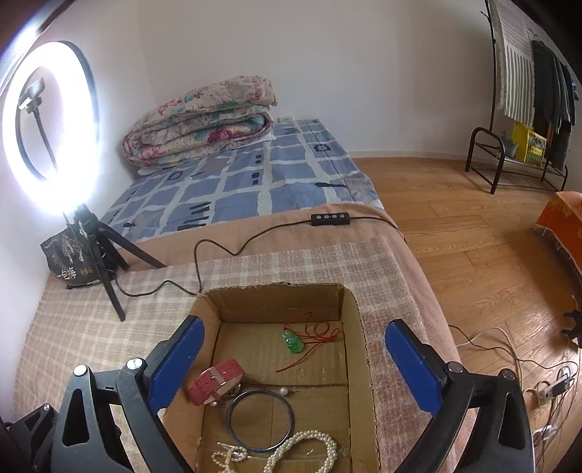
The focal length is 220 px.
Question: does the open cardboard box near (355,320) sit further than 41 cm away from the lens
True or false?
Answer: false

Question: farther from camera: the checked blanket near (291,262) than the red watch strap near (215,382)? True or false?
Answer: true

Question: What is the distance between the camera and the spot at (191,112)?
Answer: Depth: 72.2 cm.

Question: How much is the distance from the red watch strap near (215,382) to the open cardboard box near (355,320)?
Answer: Looks like 14.0 cm.

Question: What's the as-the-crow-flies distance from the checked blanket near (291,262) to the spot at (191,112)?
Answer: It comes to 82.3 cm.

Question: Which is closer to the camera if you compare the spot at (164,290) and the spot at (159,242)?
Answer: The spot at (164,290), it seems.

